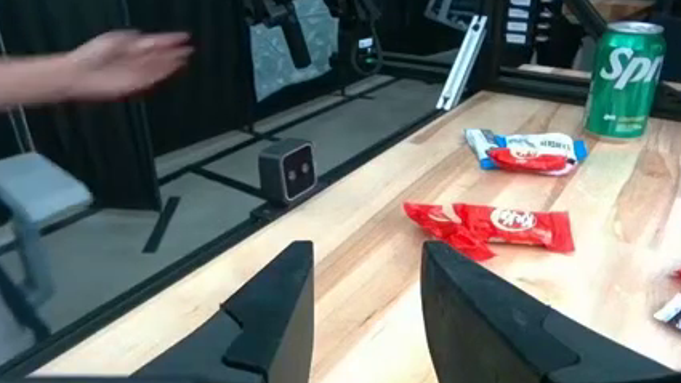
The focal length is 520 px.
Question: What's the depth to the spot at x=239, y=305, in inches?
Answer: About 3.0 in.

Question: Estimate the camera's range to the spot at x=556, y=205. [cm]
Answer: About 46.0 cm.

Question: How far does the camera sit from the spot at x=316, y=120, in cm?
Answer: About 297.2 cm.

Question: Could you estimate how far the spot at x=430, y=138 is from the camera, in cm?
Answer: About 60.6 cm.

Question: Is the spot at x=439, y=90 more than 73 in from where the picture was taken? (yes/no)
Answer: No.

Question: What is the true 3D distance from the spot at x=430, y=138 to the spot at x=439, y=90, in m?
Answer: About 0.186 m.

